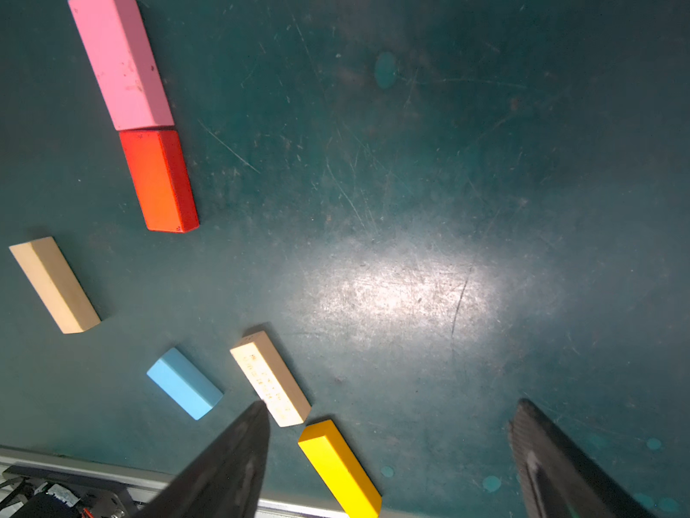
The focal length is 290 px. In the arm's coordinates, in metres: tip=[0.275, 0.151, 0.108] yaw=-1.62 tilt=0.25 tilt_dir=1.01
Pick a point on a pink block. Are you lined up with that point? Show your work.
Pink block: pixel (108, 20)
Where the gripper would land: (416, 285)
Error right in the image ~ -0.167 m
Error up in the image ~ 0.136 m
Image right, in the arm's axes = (cos(yaw), sin(yaw)) = (cos(-1.62), sin(-1.62)) = (-0.049, -0.999)
Image up, in the arm's axes = (-sin(yaw), cos(yaw)) = (0.999, -0.049)
Move = error right * image right + error up * image up = -0.167 * (-0.049, -0.999) + 0.136 * (0.999, -0.049) = (0.144, 0.160) m
New position = tip + move = (0.275, 0.151) + (0.144, 0.160) = (0.419, 0.311) m
Distance to move = sqrt(0.144**2 + 0.160**2) = 0.215 m
Lined up (within 0.02 m)? 0.215 >= 0.02, so no
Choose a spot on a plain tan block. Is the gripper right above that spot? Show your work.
Plain tan block: pixel (258, 358)
Where the gripper would land: (416, 285)
Error right in the image ~ -0.114 m
Error up in the image ~ -0.063 m
Image right, in the arm's axes = (cos(yaw), sin(yaw)) = (cos(-1.62), sin(-1.62)) = (-0.049, -0.999)
Image up, in the arm's axes = (-sin(yaw), cos(yaw)) = (0.999, -0.049)
Move = error right * image right + error up * image up = -0.114 * (-0.049, -0.999) + (-0.063) * (0.999, -0.049) = (-0.057, 0.117) m
New position = tip + move = (0.275, 0.151) + (-0.057, 0.117) = (0.218, 0.268) m
Distance to move = sqrt((-0.057)**2 + 0.117**2) = 0.130 m
Lined up (within 0.02 m)? 0.130 >= 0.02, so no
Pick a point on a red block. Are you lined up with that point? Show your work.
Red block: pixel (152, 148)
Where the gripper would land: (416, 285)
Error right in the image ~ -0.162 m
Error up in the image ~ 0.076 m
Image right, in the arm's axes = (cos(yaw), sin(yaw)) = (cos(-1.62), sin(-1.62)) = (-0.049, -0.999)
Image up, in the arm's axes = (-sin(yaw), cos(yaw)) = (0.999, -0.049)
Move = error right * image right + error up * image up = -0.162 * (-0.049, -0.999) + 0.076 * (0.999, -0.049) = (0.084, 0.158) m
New position = tip + move = (0.275, 0.151) + (0.084, 0.158) = (0.359, 0.309) m
Distance to move = sqrt(0.084**2 + 0.158**2) = 0.179 m
Lined up (within 0.02 m)? 0.179 >= 0.02, so no
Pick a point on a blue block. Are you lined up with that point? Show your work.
Blue block: pixel (172, 373)
Where the gripper would land: (416, 285)
Error right in the image ~ -0.201 m
Error up in the image ~ -0.091 m
Image right, in the arm's axes = (cos(yaw), sin(yaw)) = (cos(-1.62), sin(-1.62)) = (-0.049, -0.999)
Image up, in the arm's axes = (-sin(yaw), cos(yaw)) = (0.999, -0.049)
Move = error right * image right + error up * image up = -0.201 * (-0.049, -0.999) + (-0.091) * (0.999, -0.049) = (-0.081, 0.205) m
New position = tip + move = (0.275, 0.151) + (-0.081, 0.205) = (0.194, 0.356) m
Distance to move = sqrt((-0.081)**2 + 0.205**2) = 0.220 m
Lined up (within 0.02 m)? 0.220 >= 0.02, so no
